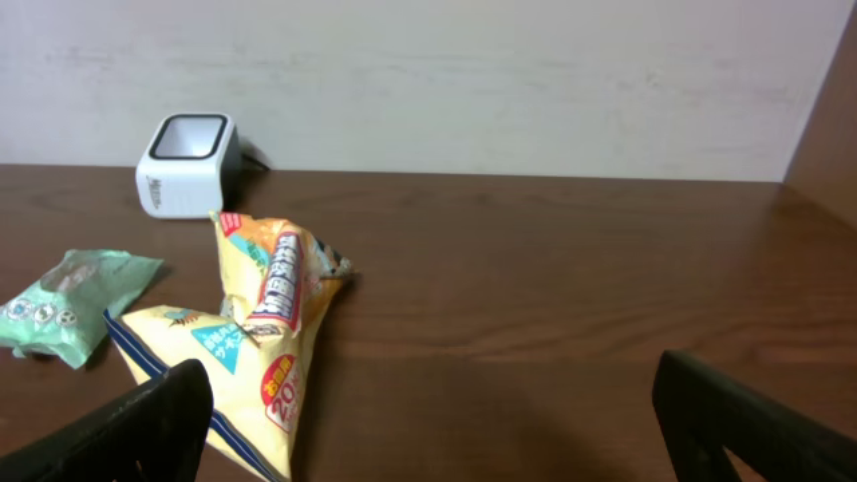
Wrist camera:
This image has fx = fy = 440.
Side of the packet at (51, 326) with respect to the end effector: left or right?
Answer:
Left
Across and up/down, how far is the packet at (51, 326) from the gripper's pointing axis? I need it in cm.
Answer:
25.1 centimetres left / 10.2 centimetres down
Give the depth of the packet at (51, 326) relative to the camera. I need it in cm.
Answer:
About 28.8 centimetres
